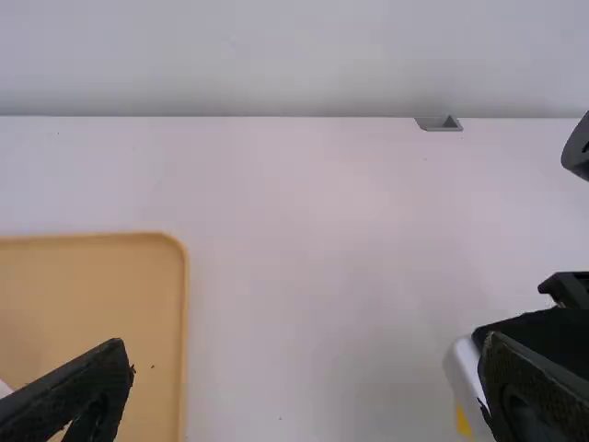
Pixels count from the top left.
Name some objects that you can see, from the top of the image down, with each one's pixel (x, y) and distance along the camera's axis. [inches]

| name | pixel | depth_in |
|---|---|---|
| white object | [337, 264] | 13.1 |
| orange plastic tray | [61, 297] | 10.8 |

